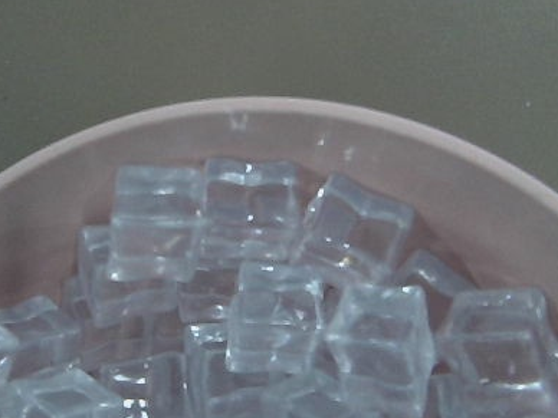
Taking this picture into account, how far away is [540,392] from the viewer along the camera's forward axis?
172 millimetres

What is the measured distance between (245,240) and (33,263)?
0.059 m

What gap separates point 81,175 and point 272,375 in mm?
73

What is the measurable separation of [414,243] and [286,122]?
0.054 m

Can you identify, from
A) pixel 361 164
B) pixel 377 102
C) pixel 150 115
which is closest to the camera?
pixel 150 115

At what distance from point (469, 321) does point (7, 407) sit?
119 millimetres

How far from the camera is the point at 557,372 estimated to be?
0.175 m

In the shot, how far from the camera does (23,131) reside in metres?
0.254

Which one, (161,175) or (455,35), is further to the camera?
(455,35)

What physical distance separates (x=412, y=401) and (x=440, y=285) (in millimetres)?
33

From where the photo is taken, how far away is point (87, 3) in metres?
0.264

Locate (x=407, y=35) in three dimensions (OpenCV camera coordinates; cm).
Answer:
(4.8, -6.5, 25.2)

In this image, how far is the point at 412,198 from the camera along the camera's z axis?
198 mm

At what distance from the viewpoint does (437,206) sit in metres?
0.201

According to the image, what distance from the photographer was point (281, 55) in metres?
0.254

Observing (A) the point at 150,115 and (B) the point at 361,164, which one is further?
(B) the point at 361,164

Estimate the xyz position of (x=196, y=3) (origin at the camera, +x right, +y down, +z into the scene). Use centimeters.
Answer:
(-3.3, -8.1, 26.0)

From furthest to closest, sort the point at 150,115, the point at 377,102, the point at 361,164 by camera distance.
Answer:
1. the point at 377,102
2. the point at 361,164
3. the point at 150,115

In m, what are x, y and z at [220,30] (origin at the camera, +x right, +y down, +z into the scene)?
(-0.023, -0.069, 0.257)

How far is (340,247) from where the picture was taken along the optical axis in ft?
0.594

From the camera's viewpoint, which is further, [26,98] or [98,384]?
[26,98]

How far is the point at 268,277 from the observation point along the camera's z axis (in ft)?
0.579

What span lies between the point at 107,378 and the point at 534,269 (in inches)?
5.05
